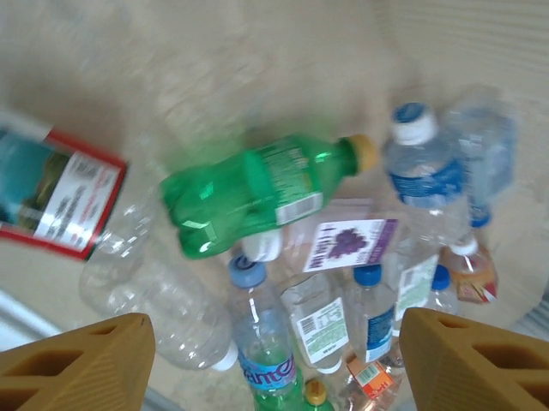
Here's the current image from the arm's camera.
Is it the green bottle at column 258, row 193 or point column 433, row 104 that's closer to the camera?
The green bottle at column 258, row 193.
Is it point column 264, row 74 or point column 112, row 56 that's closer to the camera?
Point column 112, row 56.
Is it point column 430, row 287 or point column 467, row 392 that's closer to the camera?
Point column 467, row 392.
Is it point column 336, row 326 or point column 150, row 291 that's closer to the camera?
Point column 150, row 291.
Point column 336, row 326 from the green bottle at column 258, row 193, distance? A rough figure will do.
0.23 m.
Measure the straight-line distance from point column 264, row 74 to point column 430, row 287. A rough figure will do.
0.34 m.
